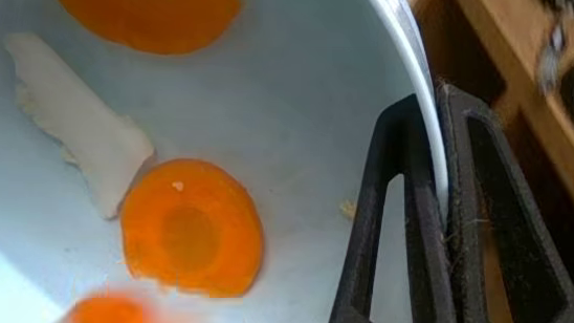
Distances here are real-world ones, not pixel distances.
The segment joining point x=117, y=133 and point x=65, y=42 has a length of 2 centimeters.
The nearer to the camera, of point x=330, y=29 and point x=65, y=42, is point x=330, y=29.
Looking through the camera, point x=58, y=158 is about 17 centimeters away.
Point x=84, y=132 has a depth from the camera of 16 centimeters.
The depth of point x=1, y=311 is 15 centimeters.
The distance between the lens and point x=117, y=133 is 16 centimeters.
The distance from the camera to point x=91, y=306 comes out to 16 centimeters.
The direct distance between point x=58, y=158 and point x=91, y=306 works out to 4 centimeters.
